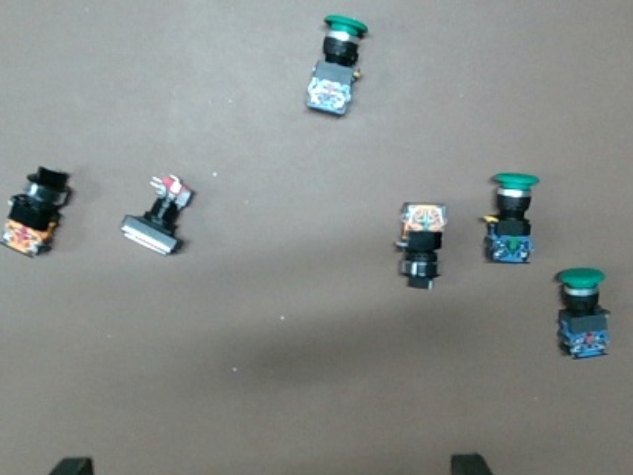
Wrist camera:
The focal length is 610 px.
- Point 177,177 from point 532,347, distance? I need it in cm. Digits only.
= 37.1
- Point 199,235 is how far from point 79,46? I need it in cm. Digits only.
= 19.7
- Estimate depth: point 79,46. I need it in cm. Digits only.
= 53.9
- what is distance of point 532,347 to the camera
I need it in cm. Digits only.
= 58.2
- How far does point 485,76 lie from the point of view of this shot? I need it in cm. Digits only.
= 54.9
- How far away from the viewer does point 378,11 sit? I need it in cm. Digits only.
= 54.0
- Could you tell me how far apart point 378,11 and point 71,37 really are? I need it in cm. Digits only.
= 27.0
